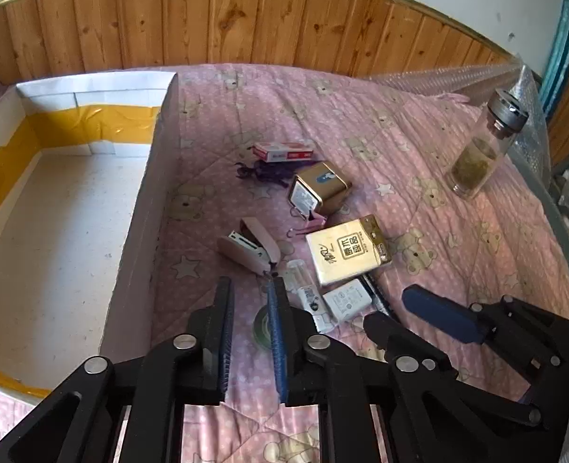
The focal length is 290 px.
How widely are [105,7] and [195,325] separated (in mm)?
598

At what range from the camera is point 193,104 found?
42.1cm

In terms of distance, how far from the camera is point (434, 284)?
0.31m

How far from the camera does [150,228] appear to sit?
0.20m

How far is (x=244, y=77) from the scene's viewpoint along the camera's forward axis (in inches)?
19.29

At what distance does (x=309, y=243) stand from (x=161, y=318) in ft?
0.52

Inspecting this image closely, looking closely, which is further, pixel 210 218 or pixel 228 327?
pixel 210 218

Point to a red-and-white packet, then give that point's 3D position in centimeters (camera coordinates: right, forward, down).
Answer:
[283,151], at (0.0, 34.4, -9.6)

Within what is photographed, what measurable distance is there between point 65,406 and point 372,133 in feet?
1.69

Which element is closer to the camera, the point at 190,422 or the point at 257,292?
the point at 190,422

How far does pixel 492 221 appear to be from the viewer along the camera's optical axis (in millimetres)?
407

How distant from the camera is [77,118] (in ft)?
0.88

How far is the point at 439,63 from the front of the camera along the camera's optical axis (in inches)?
22.71

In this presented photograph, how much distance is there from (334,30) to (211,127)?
354 mm

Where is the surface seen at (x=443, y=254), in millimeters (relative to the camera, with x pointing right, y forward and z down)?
(206, 336, 33)

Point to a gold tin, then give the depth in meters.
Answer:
(319, 188), 0.300 meters

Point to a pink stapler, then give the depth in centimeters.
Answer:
(251, 244), 27.9 centimeters

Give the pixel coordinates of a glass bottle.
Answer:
(487,147)

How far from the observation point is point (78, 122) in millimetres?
272

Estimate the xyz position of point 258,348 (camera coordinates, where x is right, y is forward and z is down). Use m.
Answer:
(-0.021, 0.240, 0.102)

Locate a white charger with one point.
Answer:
[347,298]

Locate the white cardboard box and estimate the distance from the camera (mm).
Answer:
(138, 199), 157 mm

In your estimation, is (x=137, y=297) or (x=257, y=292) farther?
(x=257, y=292)
